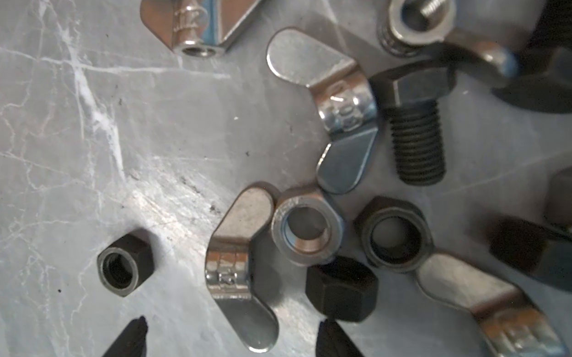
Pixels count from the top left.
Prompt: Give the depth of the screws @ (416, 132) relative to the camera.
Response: 10.0 centimetres.

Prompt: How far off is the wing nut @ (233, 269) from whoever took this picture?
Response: 11.1 centimetres.

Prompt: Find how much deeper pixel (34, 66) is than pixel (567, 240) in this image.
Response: 2.5 centimetres.

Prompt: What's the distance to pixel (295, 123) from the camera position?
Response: 11.6 centimetres.

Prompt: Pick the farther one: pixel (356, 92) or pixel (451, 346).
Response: Pixel (451, 346).

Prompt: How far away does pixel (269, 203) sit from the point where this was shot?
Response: 11.6 centimetres.

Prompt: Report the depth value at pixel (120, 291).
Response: 12.3 centimetres.

